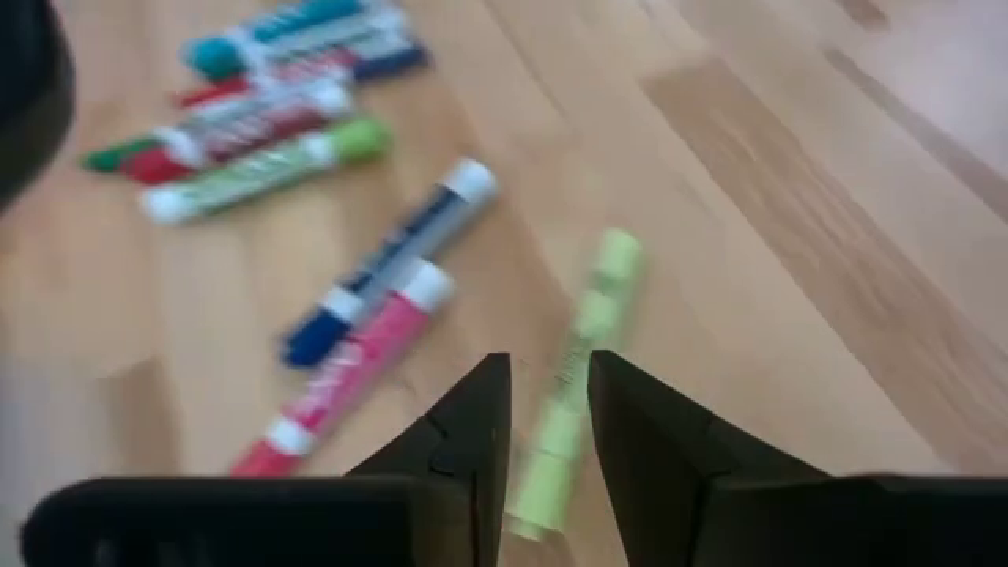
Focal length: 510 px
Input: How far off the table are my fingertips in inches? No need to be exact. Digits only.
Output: 4
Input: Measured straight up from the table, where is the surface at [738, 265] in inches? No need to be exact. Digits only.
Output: 0
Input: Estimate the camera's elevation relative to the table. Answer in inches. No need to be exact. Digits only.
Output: 8
